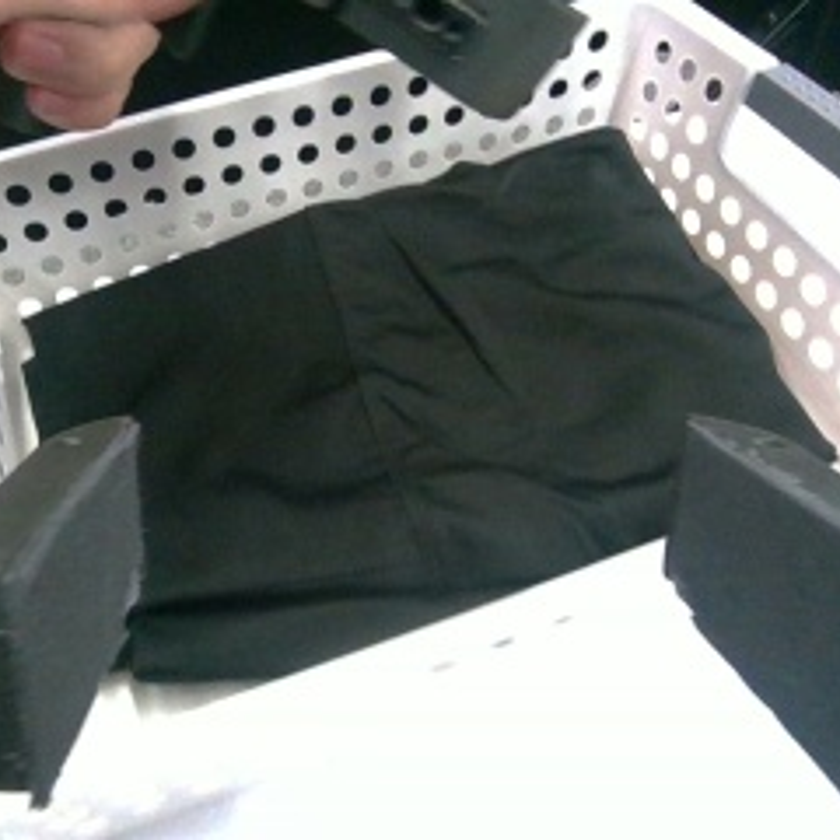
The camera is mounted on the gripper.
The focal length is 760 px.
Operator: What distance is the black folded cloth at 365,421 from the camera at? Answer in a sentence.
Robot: The z-distance from the camera to the black folded cloth at 365,421 is 0.254 m.
